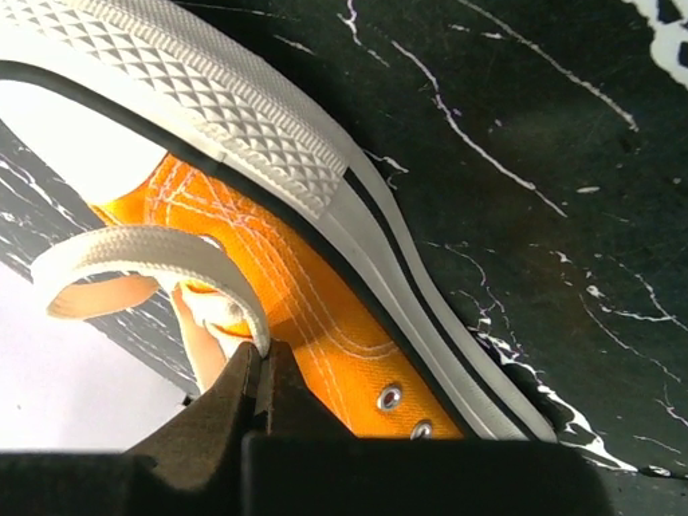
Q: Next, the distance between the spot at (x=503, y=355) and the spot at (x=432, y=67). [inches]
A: 5 inches
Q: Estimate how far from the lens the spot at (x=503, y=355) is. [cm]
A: 20 centimeters
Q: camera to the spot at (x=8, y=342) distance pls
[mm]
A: 679 millimeters
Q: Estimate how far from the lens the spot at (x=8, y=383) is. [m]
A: 0.67 meters
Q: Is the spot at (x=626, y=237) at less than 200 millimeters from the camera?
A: yes
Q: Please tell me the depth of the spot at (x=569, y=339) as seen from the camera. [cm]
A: 18 centimeters
